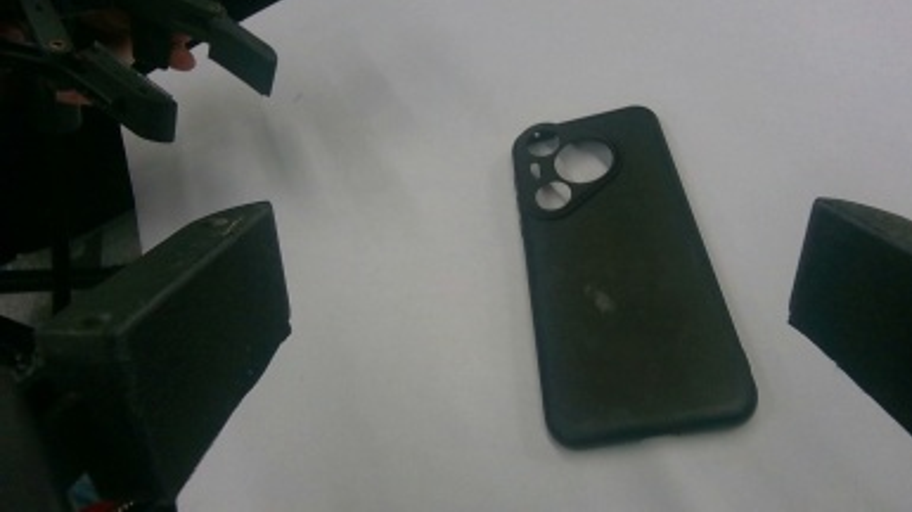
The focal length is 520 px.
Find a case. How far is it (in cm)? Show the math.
Pixel: (628, 288)
Endpoints: (529, 289), (710, 262)
Size in pixels = √((710 - 529)² + (289 - 262)²) = 183 px
Physical size ≈ 7.6 cm
Distance from the camera = focal length · physical size / size in pixels = 520 · 7.6 / 183 = 21.6 cm
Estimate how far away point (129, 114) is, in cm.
20.9
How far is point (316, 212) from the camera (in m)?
0.301
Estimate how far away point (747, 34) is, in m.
0.294
